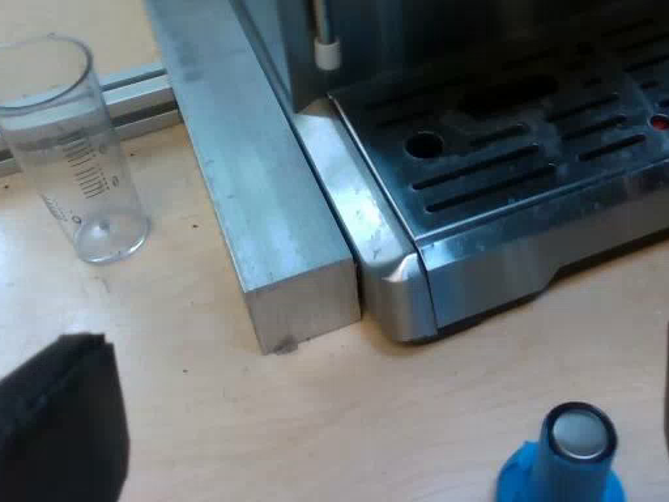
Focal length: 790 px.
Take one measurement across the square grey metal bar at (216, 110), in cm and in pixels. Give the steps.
Real size ≈ 5.0 cm
Opposite edges: (184, 121), (272, 91)
Size in pixels = √((272 - 184)² + (121 - 91)²) = 93 px
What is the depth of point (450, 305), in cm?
36.1
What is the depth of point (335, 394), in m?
0.368
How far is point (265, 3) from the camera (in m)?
0.413
